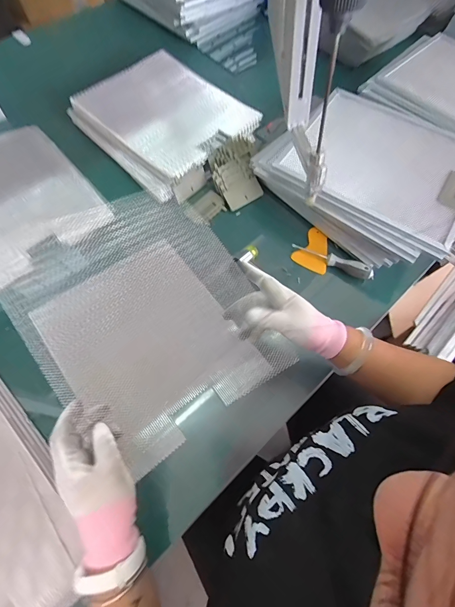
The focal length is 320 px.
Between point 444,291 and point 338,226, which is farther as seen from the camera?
point 444,291

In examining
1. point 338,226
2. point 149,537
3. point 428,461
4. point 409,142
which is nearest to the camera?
point 428,461

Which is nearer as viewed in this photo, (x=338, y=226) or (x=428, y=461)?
(x=428, y=461)

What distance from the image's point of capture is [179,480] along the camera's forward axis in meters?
0.656

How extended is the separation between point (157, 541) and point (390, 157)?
88.3cm

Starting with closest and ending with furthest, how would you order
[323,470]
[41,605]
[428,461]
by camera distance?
[428,461] < [323,470] < [41,605]

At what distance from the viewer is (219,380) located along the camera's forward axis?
0.526 metres

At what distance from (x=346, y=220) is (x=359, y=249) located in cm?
6.8

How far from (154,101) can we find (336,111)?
1.391 ft

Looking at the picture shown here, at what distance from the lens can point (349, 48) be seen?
83.8 centimetres

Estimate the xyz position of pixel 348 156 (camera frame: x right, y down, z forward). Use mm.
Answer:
(299, -362, 778)

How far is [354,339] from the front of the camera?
0.441 meters

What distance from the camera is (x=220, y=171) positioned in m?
0.663

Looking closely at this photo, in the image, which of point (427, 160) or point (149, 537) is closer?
point (149, 537)

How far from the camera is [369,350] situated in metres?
0.440

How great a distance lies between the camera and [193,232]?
470 millimetres

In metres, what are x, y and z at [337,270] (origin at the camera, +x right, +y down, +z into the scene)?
(0.216, -0.065, 0.620)

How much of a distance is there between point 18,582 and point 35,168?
2.218 feet

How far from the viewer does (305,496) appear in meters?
0.296

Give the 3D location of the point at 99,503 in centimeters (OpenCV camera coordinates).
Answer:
(-12.8, 20.1, 32.5)

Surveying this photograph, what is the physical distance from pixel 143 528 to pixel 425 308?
0.950 metres

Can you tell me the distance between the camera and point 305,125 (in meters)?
0.284

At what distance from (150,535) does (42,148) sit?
2.449 ft
